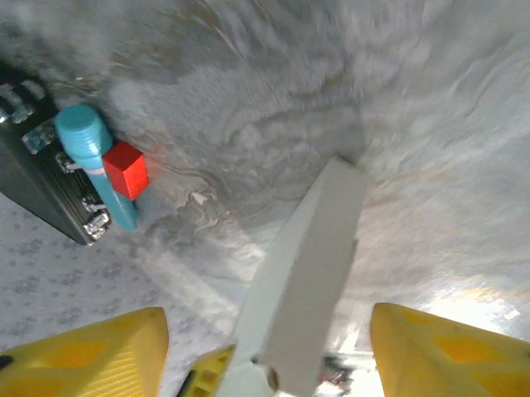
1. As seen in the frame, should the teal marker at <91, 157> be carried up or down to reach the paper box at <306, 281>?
Down.
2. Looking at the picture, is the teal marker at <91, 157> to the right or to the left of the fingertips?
Left.
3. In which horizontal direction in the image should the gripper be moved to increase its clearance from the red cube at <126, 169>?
Right.
